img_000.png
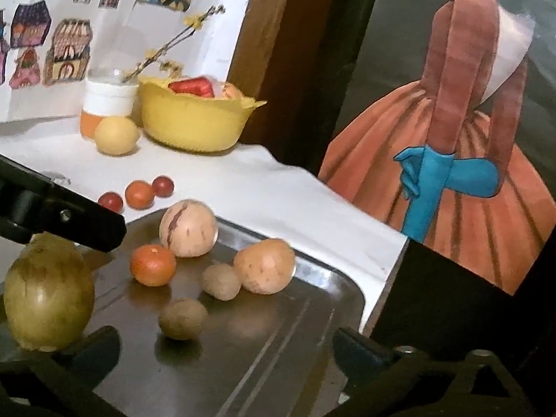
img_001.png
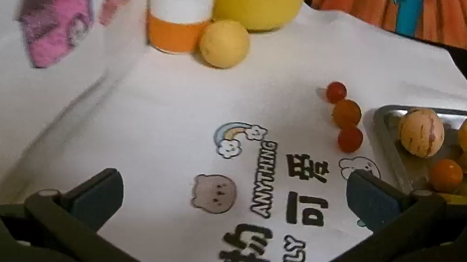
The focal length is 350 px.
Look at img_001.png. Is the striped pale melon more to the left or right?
right
